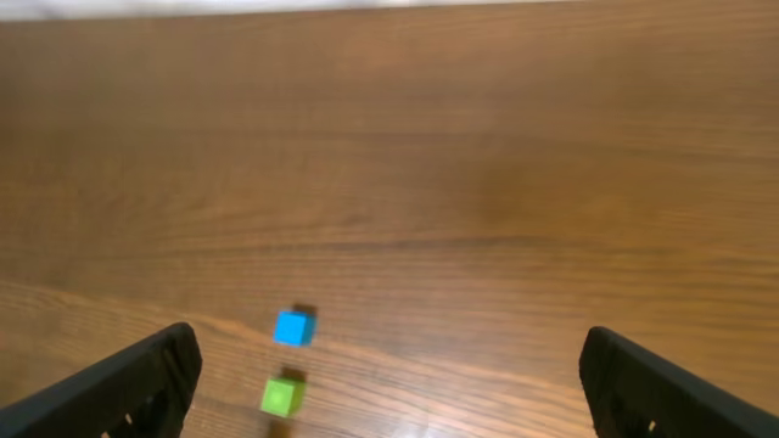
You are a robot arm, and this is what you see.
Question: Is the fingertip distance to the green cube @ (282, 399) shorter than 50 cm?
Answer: Yes.

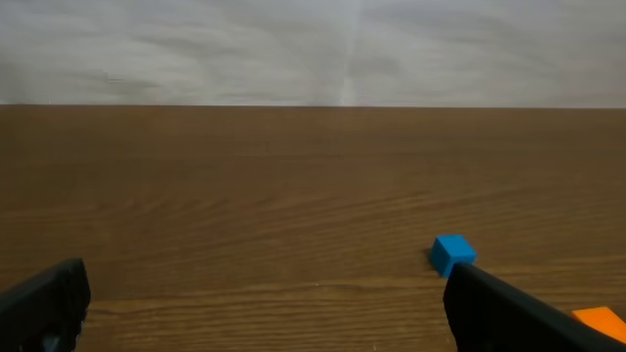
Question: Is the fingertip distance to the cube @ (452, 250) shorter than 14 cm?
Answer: No.

